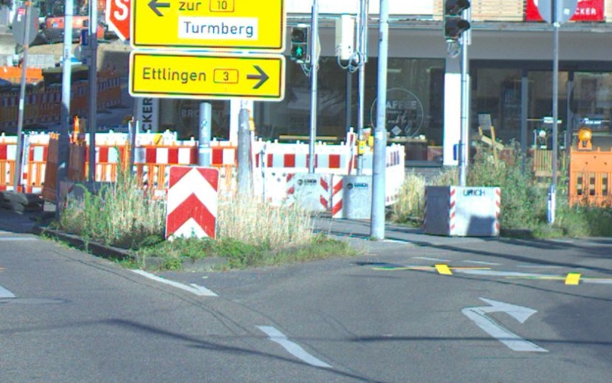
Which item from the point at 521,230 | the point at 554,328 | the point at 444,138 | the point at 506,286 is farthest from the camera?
the point at 444,138

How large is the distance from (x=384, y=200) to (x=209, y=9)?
8750 millimetres

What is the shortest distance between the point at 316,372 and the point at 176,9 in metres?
13.1

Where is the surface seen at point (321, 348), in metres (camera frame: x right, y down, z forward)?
(0.10, 1.06, 17.47)

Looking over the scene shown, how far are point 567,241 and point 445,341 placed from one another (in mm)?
13514

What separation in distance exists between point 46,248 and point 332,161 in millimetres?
16425

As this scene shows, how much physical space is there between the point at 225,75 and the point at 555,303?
24.5 feet

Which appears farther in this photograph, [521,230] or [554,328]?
[521,230]

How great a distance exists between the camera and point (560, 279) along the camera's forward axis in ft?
81.0

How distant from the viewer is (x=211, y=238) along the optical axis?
1020 inches

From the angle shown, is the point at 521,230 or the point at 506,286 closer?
the point at 506,286

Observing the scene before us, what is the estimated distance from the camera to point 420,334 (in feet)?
61.0

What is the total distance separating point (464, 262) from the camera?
27.1 m

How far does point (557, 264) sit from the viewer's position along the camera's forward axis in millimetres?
26970

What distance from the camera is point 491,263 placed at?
26852 millimetres

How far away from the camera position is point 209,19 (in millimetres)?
28189

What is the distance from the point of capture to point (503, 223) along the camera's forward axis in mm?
31914

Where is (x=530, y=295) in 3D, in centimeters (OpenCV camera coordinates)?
(196, 90, 2246)

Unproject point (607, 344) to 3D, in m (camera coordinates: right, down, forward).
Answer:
(2.13, 1.07, 18.14)

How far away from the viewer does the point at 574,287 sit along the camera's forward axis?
2386 cm

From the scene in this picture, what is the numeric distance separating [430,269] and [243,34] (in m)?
3.89

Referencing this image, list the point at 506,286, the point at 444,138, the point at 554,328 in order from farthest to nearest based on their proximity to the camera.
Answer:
the point at 444,138
the point at 506,286
the point at 554,328
